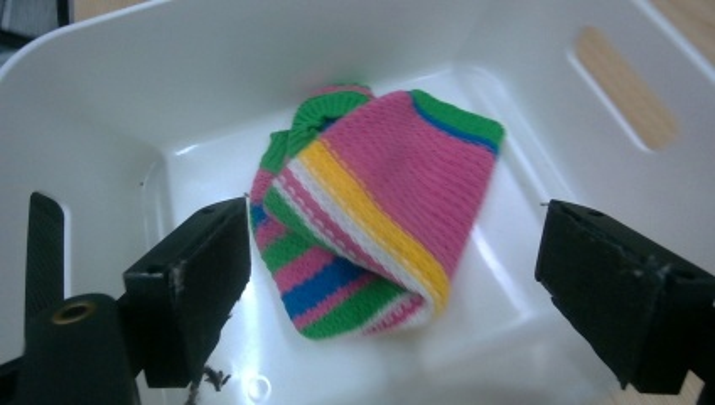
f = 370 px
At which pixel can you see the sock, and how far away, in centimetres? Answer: (371, 210), 17.1 cm
